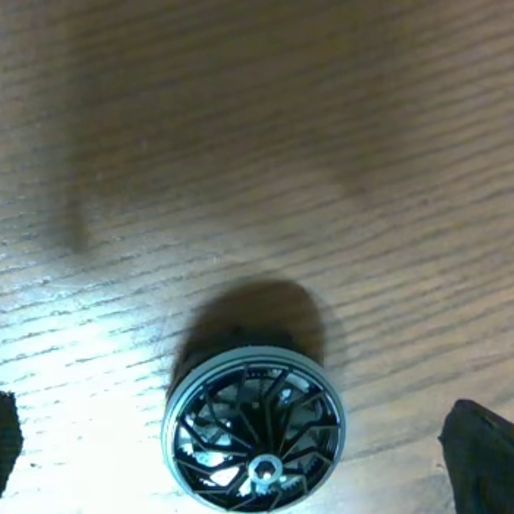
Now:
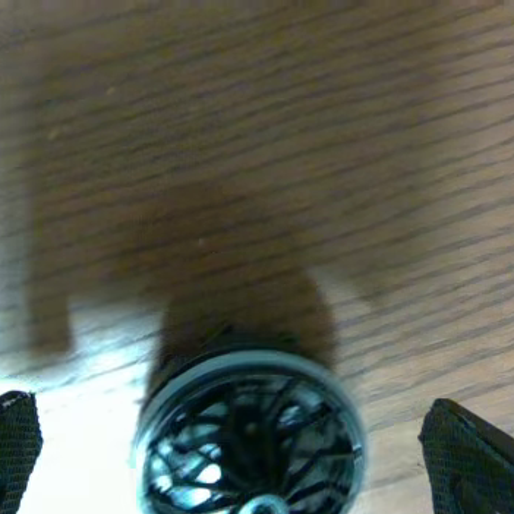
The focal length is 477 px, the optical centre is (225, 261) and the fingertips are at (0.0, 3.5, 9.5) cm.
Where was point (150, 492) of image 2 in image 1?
[177, 455]
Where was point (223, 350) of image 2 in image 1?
[234, 346]
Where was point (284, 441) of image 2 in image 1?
[282, 415]
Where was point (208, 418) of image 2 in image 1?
[223, 398]
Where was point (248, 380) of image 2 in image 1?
[253, 368]
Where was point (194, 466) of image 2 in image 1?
[213, 434]
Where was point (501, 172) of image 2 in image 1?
[457, 201]
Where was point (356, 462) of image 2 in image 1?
[339, 432]
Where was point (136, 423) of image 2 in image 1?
[164, 404]
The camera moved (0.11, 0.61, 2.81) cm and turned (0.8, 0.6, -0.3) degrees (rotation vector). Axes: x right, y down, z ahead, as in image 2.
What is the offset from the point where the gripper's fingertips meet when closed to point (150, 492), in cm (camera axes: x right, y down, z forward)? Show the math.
Match in image 1: (177, 455)
Lens distortion: small
Without the rotation = (177, 455) rotated by (-0.8, -0.6, 0.3) degrees = (171, 463)
Disparity in y = 463 - 492 = -29 px
Pixels from centre = 463 - 261 = 202 px
Depth = (focal length × move down - pixels from centre × move ahead) / disparity = (477 × 0.61 - 202 × 2.81) / (-29) = (290.97 - 567.62) / (-29) = -276.65 / (-29) = 9.5 cm
Right of the camera = (x - centre x) × depth / focal length = (150 - 225) × 9.5 / 477 = -1.5 cm
Down from the camera = (y - centre y) × depth / focal length = (492 - 261) × 9.5 / 477 = 4.6 cm
From the fingertips = (right, down, depth) - fingertips = (-1.5, 4.6, 9.5) - (0.0, 3.5, 9.5) = (-1.5, 1.1, 0.0) cm
Would the fingertips close on that exact spot? maybe
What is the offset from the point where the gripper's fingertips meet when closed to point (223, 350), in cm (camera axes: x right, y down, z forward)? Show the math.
Match in image 1: (234, 346)
Lens distortion: small
Without the rotation = (234, 346) rotated by (-0.8, -0.6, 0.3) degrees = (229, 353)
Disparity in x = 229 - 223 = 6 px, too small to triangulate
Depth ≈ 11.0 cm
Right of the camera = (x - centre x) × depth / focal length = (223 - 225) × 11.0 / 477 = 0.0 cm
Down from the camera = (y - centre y) × depth / focal length = (350 - 261) × 11.0 / 477 = 2.1 cm
From the fingertips = (right, down, depth) - fingertips = (0.0, 2.1, 11.0) - (0.0, 3.5, 9.5) = (0.0, -1.4, 1.5) cm
Would the fingertips close on that exact spot? no
